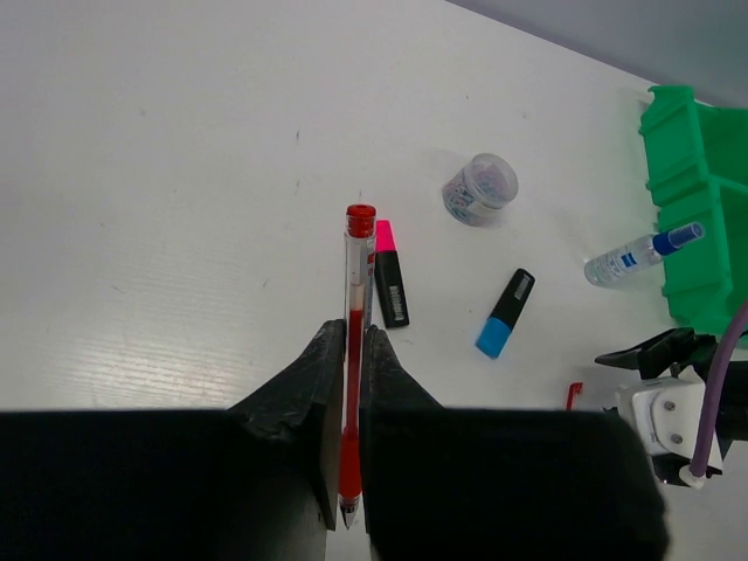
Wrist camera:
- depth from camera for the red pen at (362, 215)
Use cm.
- 12.3 centimetres
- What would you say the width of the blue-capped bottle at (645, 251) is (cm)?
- 3.1 centimetres
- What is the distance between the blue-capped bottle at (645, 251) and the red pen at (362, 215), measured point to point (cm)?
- 43.6 centimetres
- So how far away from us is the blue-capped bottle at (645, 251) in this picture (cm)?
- 45.9 centimetres
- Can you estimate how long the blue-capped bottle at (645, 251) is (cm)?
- 12.8 centimetres
